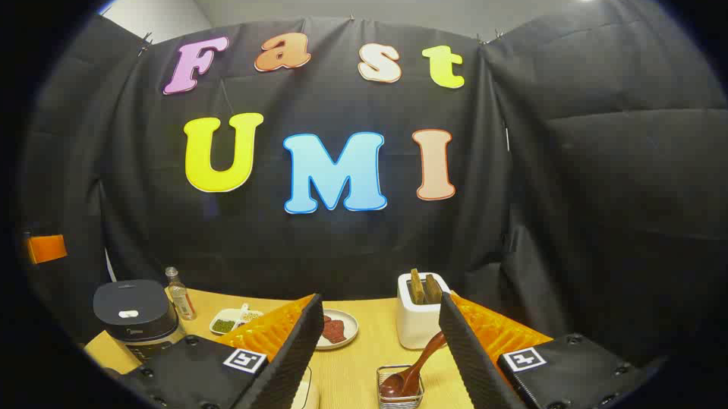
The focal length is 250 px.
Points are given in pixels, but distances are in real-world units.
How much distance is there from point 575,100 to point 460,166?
1.825 ft

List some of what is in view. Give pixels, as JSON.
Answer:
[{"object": "chopstick holder", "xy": [400, 397]}]

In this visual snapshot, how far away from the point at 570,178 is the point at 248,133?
1109 millimetres

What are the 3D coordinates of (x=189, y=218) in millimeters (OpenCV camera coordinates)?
(-633, 64, 706)

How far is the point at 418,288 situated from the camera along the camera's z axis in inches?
18.88

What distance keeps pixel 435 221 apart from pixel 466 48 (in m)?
0.97

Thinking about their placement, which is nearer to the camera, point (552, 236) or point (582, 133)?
point (582, 133)

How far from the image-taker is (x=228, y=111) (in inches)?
27.85

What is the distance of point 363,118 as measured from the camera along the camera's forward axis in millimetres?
806

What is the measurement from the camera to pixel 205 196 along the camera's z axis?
0.72 m

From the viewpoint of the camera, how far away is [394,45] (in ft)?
2.67

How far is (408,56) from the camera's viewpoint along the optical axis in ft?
2.71

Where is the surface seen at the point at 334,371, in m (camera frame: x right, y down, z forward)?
(-0.075, 0.422, 0.415)

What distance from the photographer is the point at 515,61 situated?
0.72m

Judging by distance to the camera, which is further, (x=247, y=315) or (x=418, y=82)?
(x=418, y=82)

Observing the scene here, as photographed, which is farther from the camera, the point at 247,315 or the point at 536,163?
the point at 536,163

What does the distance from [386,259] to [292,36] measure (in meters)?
1.07

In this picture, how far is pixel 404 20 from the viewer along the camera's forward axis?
2.792 ft
